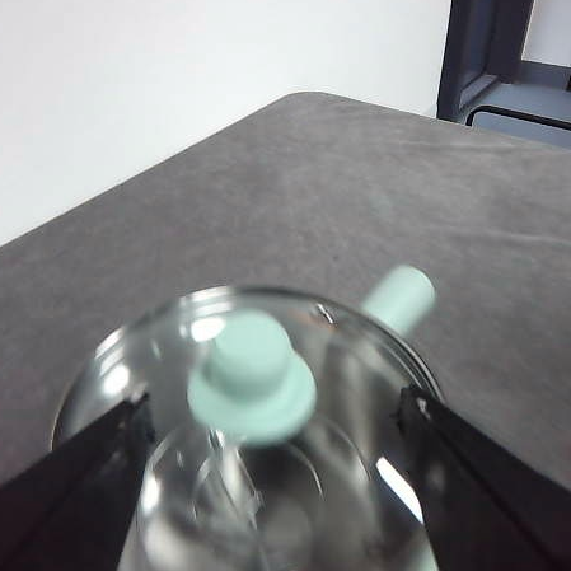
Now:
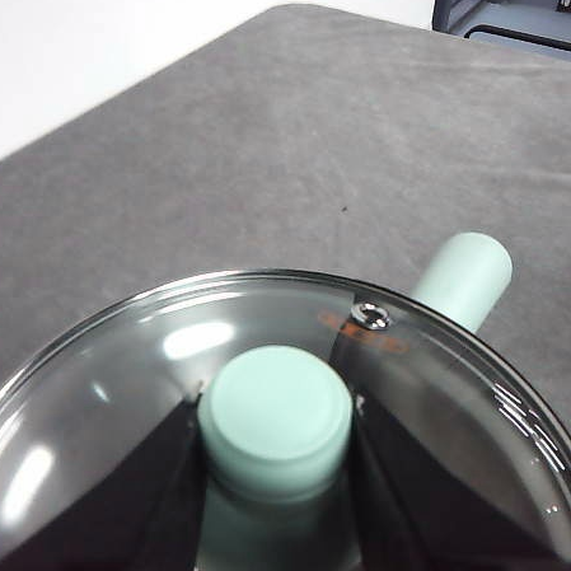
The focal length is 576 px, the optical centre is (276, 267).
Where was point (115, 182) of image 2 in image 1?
[151, 233]
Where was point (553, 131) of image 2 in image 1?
[516, 200]
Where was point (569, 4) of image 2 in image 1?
out of view
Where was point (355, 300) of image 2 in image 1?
[313, 305]
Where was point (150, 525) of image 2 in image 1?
on the gripper
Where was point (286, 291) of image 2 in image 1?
[266, 295]
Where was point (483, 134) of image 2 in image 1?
[456, 201]
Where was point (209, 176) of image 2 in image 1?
[227, 230]
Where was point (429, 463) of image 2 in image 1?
on the gripper
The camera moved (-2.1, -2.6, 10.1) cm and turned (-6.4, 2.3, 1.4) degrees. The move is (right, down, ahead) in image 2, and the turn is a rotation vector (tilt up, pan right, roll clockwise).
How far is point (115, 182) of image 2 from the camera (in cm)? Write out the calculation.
Same point in image 1: (151, 233)
Lens distortion: small
Corrected for the turn = (151, 233) rotated by (6.4, -2.3, -1.4) degrees = (123, 171)
Parallax in y = 171 - 182 = -11 px
Pixels from centre = 171 - 267 = -96 px
Depth = (focal length × move down - pixels from centre × move ahead) / parallax = (576 × (-2.6) - (-96) × 10.1) / (-11) = (-1497.6 - (-969.6)) / (-11) = -528 / (-11) = 48.0 cm
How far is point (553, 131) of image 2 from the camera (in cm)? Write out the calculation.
Same point in image 1: (516, 200)
Lens distortion: small
Corrected for the turn = (516, 200) rotated by (6.4, -2.3, -1.4) degrees = (491, 130)
Parallax in x = 491 - 553 = -62 px
Pixels from centre = 491 - 276 = 215 px
Depth = (focal length × move right - pixels from centre × move ahead) / parallax = (576 × (-2.1) - 215 × 10.1) / (-62) = (-1209.6 - 2171.5) / (-62) = -3381.1 / (-62) = 54.5 cm
